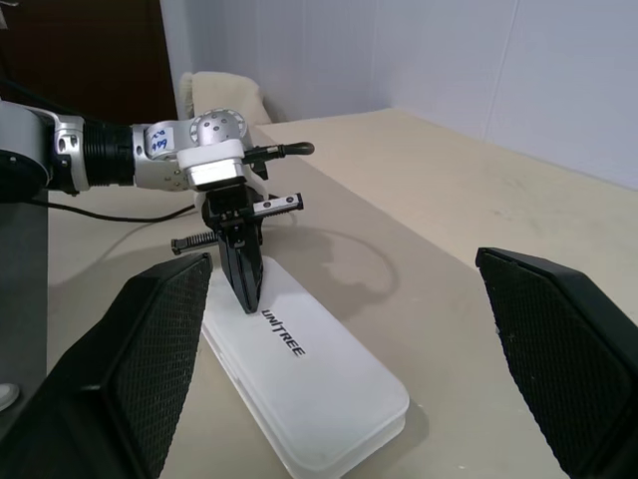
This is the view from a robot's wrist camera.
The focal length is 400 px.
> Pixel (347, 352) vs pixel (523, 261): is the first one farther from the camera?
yes
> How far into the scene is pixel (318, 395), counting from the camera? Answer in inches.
about 10.3 inches
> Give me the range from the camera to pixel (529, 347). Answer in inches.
about 3.1 inches
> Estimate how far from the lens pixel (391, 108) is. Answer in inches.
about 38.6 inches
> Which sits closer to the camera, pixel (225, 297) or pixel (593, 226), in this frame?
pixel (225, 297)
